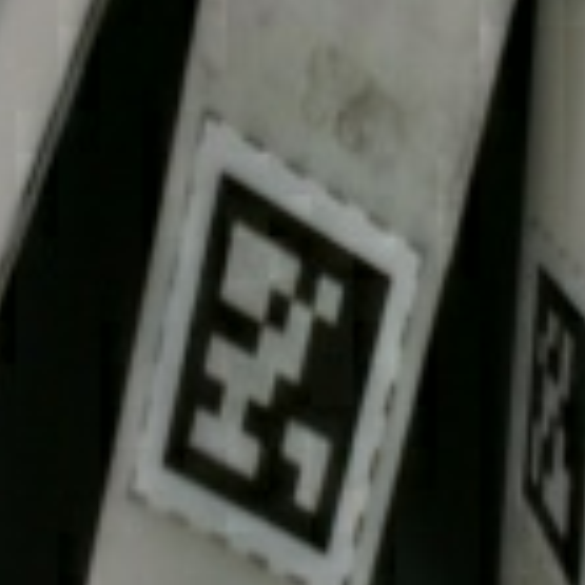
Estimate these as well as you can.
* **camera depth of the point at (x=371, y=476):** 9.4 cm
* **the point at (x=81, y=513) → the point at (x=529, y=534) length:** 6.5 cm
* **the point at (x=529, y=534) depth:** 11.9 cm
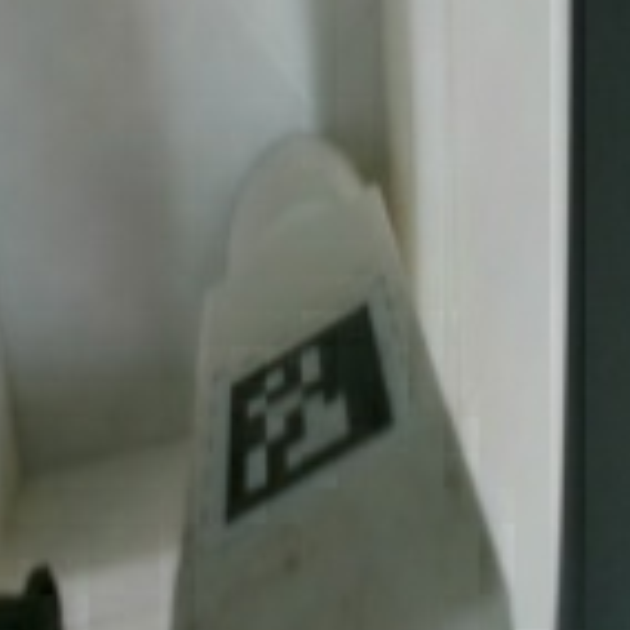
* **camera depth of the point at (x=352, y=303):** 9.9 cm
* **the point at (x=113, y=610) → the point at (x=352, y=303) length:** 6.7 cm
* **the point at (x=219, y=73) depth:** 14.2 cm
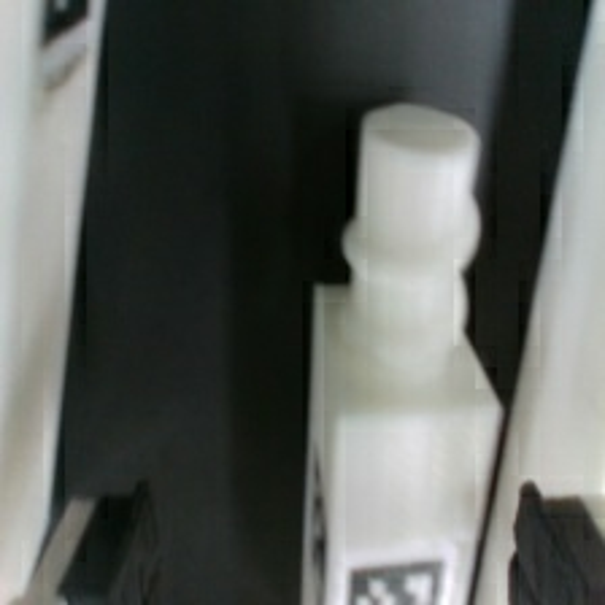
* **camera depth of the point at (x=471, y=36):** 8.8 cm
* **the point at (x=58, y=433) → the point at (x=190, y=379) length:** 3.1 cm
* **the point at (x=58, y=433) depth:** 10.0 cm
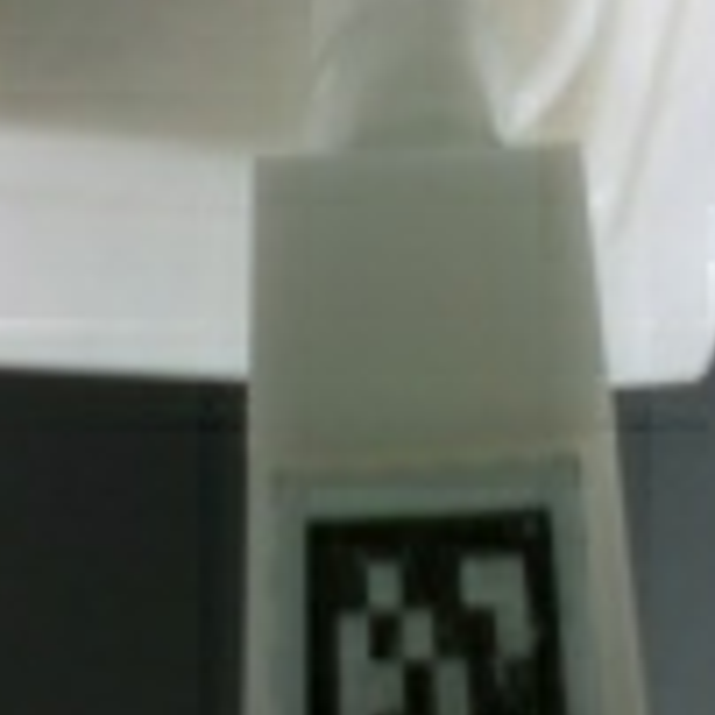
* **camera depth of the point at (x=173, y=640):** 25.5 cm
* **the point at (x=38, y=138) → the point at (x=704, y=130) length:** 9.2 cm
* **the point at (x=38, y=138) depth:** 15.2 cm
